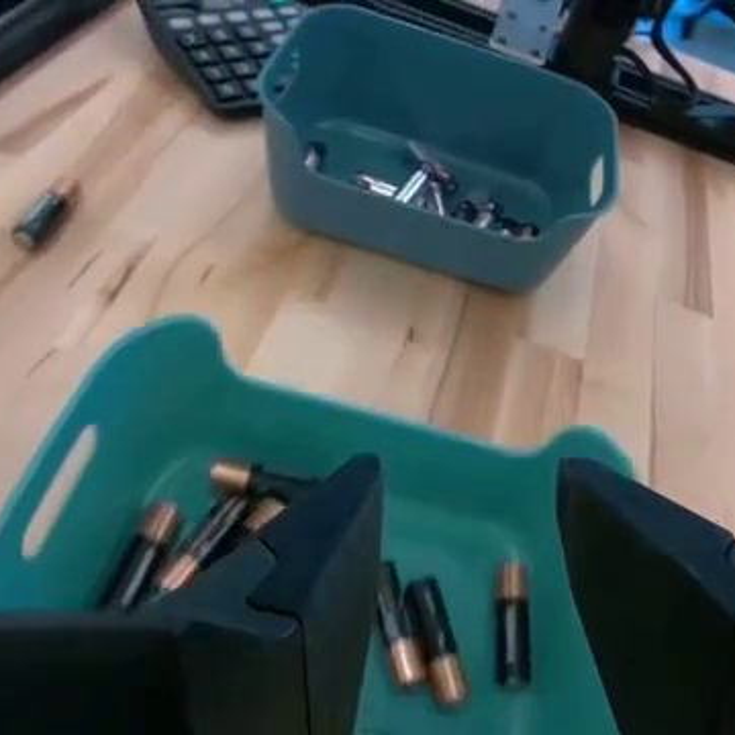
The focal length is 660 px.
> How far are the tips of the gripper jaws from the teal tray at (176, 411)?
19.2 cm.
